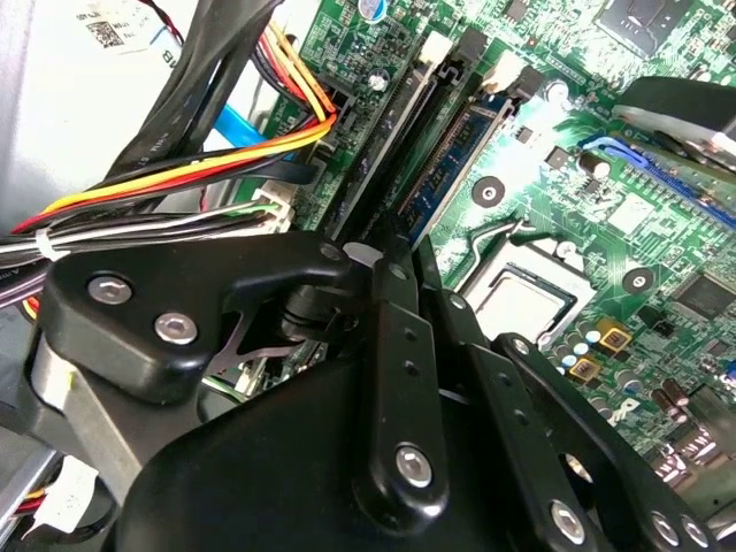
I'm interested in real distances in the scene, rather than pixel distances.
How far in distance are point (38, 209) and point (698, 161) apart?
23.5 cm

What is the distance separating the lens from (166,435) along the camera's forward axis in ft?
0.222

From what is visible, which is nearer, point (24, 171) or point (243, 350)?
point (243, 350)

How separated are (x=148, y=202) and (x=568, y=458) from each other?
0.397ft

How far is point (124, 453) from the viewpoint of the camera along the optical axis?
0.211 ft

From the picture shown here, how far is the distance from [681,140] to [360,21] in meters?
0.096

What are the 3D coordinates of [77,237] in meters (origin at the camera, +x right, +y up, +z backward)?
(-0.073, 0.009, -0.114)

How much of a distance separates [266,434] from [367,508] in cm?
1.8

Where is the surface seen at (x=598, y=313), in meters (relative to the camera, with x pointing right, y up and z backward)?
(0.098, -0.017, -0.191)

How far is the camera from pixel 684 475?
0.224m

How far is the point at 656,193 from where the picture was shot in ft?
0.543

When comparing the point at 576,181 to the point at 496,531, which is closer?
the point at 496,531

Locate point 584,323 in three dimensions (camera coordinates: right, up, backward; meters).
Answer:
(0.092, -0.022, -0.191)

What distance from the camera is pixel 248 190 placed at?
0.163 metres

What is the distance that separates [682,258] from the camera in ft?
0.584

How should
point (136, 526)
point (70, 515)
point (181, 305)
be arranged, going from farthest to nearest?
point (70, 515) > point (181, 305) > point (136, 526)

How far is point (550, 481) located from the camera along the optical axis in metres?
0.073

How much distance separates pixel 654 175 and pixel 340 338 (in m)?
0.121

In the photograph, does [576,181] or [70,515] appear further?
[576,181]

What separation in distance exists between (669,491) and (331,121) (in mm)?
118

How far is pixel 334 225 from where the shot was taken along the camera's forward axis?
0.153 metres

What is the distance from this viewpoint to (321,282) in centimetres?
11.0

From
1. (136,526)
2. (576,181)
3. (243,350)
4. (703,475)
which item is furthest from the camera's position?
(703,475)
